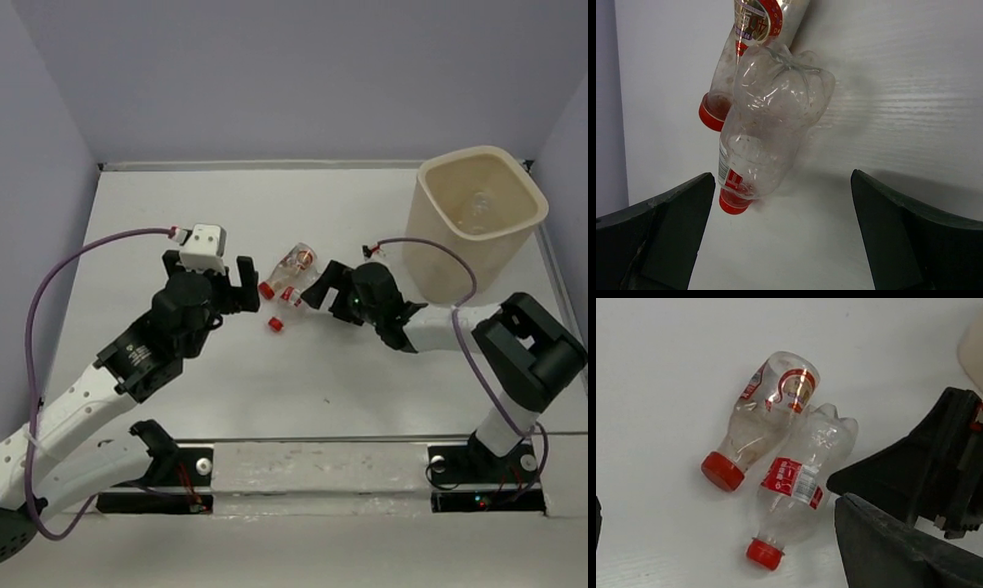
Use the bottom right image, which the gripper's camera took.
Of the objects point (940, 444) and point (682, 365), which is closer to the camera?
point (940, 444)

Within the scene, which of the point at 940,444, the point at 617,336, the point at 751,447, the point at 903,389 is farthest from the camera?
the point at 903,389

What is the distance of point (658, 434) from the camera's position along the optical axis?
0.414 meters

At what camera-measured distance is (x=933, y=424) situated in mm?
301

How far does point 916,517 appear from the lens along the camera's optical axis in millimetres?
300

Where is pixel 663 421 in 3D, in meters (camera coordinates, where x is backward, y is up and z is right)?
(-0.421, 0.022, -0.128)

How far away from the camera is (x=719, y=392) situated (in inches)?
17.76

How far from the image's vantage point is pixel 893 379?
0.514 meters

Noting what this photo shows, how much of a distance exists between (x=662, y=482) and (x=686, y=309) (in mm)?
217

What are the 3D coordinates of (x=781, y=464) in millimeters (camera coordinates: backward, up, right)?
(-378, -19, -7)

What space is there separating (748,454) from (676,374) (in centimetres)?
13.1

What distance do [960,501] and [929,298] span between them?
374 millimetres

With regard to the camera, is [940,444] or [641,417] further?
[641,417]

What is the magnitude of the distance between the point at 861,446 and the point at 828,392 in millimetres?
71

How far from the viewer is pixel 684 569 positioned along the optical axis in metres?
0.365

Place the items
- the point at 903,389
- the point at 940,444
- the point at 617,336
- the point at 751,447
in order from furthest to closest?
the point at 903,389, the point at 617,336, the point at 751,447, the point at 940,444

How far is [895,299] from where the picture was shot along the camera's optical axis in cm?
57.3

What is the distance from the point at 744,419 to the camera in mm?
404

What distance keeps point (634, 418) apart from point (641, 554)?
13.7 centimetres

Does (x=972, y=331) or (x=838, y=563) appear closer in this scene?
(x=838, y=563)

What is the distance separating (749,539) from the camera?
39.1cm

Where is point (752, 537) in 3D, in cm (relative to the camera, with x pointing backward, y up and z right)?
(-39.3, -8.9, -3.5)

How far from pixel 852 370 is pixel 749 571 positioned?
0.259 metres
